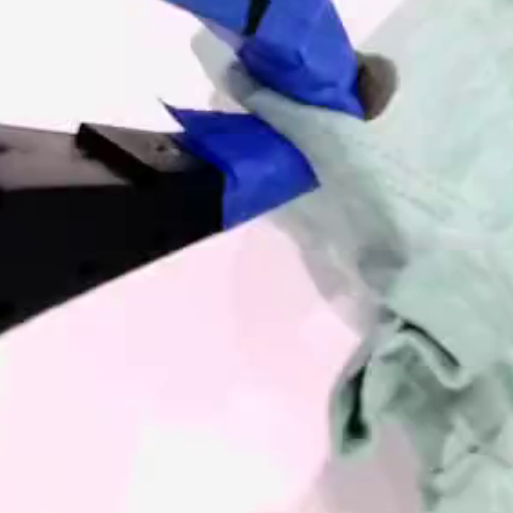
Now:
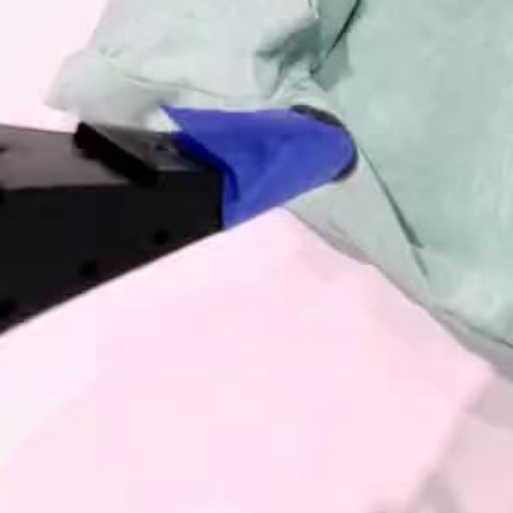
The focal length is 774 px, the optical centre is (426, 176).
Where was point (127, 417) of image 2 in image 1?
out of view
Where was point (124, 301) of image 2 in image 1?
[305, 389]
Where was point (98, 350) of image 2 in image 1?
[249, 434]
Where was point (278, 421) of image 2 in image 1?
out of view
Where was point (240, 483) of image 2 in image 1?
out of view
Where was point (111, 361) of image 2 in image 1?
[261, 463]
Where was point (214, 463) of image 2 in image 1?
out of view
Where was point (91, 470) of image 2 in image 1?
out of view
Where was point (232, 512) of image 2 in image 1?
out of view
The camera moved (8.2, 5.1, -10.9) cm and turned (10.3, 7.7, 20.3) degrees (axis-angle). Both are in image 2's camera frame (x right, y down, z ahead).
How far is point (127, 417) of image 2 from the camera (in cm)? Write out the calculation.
Same point in image 1: out of view, so can't triangulate
Depth ≈ 26.9 cm
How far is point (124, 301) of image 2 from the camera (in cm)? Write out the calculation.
Same point in image 1: (305, 389)
Lens distortion: too large to triangulate
Depth ≈ 28.2 cm
